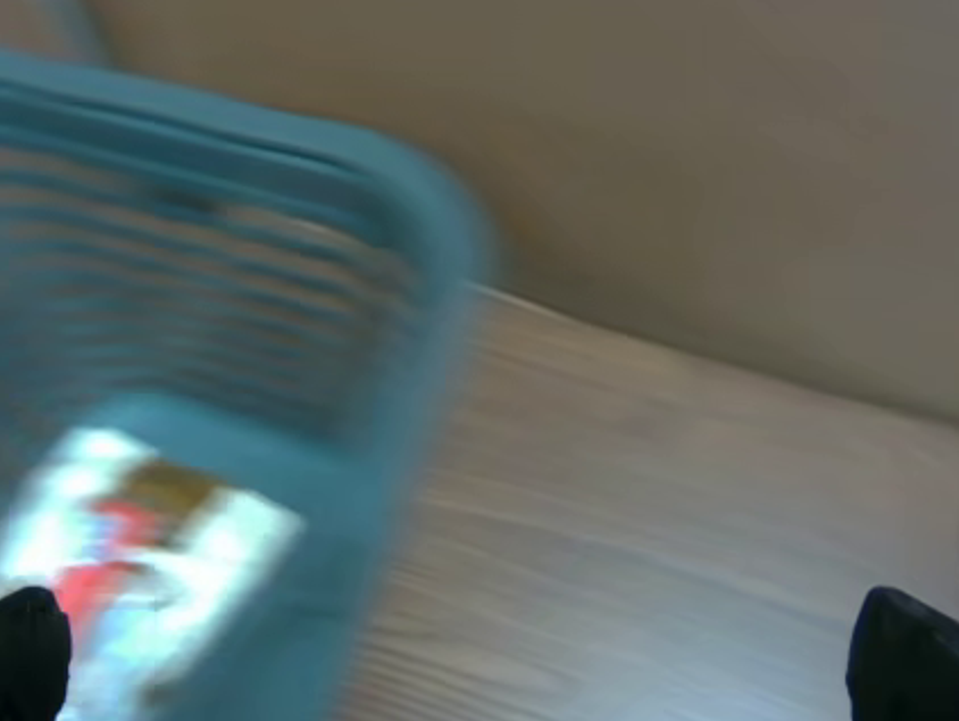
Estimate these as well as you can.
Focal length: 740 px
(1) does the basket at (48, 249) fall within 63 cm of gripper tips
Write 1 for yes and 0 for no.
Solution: 1
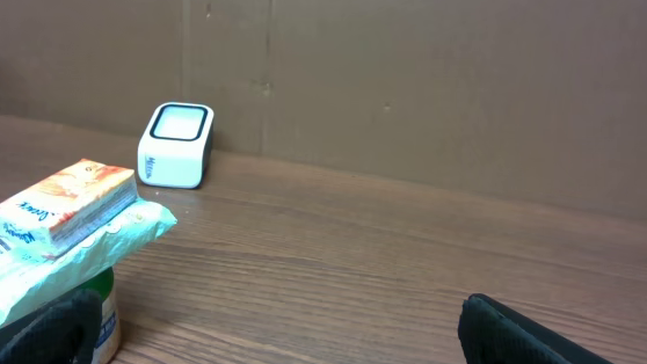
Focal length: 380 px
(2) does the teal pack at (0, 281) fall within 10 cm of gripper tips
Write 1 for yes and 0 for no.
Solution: 0
